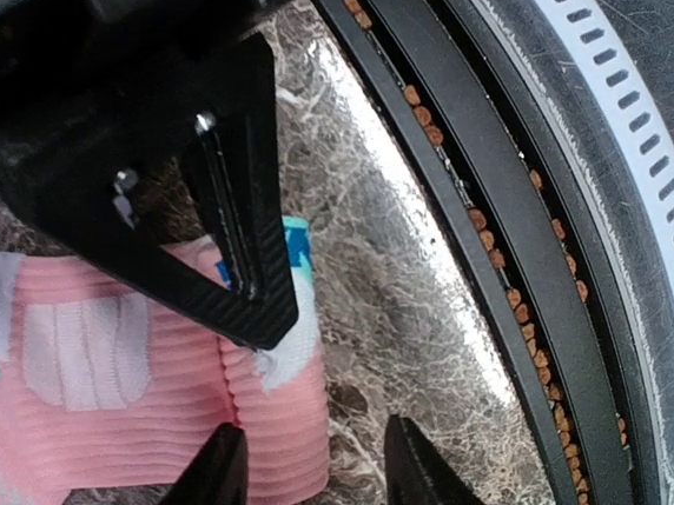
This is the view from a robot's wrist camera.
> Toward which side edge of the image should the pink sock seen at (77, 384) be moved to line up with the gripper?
right
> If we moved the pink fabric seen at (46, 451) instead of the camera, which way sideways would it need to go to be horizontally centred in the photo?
right
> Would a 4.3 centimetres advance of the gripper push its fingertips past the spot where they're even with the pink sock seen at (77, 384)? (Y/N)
Y
